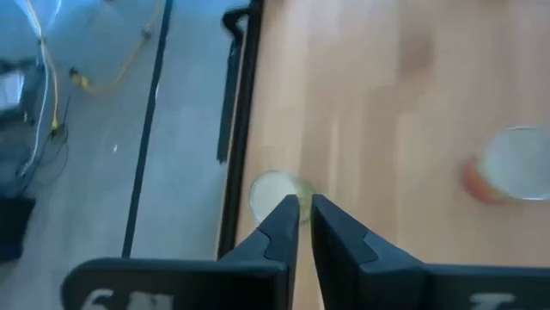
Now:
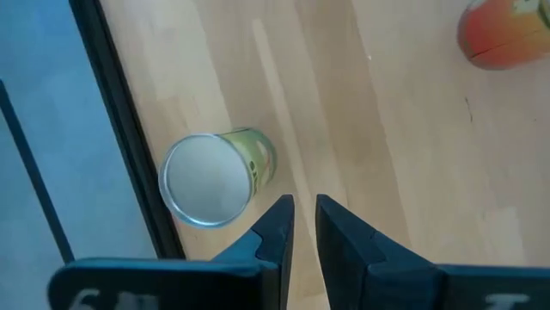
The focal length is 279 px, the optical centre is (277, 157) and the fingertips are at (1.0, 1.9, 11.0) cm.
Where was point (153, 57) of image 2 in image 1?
[269, 120]
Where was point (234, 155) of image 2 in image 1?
[293, 191]
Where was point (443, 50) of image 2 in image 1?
[447, 180]
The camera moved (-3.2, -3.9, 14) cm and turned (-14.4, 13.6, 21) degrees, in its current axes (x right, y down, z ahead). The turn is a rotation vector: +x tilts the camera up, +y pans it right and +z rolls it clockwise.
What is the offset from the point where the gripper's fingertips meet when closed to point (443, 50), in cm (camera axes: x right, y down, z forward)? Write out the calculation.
In image 1: (447, 180)
Lens distortion: small
With the camera's turn undone = (447, 180) rotated by (14.4, -13.6, -21) degrees = (356, 65)
Shift in x = 356 - 443 = -87 px
Pixels from centre = 356 - 277 = 79 px
Depth = (focal length × move right - pixels from centre × move ahead) / shift = (279 × (-3.2) - 79 × 14) / (-87) = (-892.8 - 1106) / (-87) = -1998.8 / (-87) = 23.0 cm
Right of the camera = (x - centre x) × depth / focal length = (443 - 277) × 23.0 / 279 = 13.7 cm
Down from the camera = (y - centre y) × depth / focal length = (50 - 157) × 23.0 / 279 = -8.8 cm
Offset = (right, down, depth) - fingertips = (13.7, -8.8, 23.0) - (1.0, 1.9, 11.0) = (12.7, -10.7, 12.0) cm
Between the fingers? no
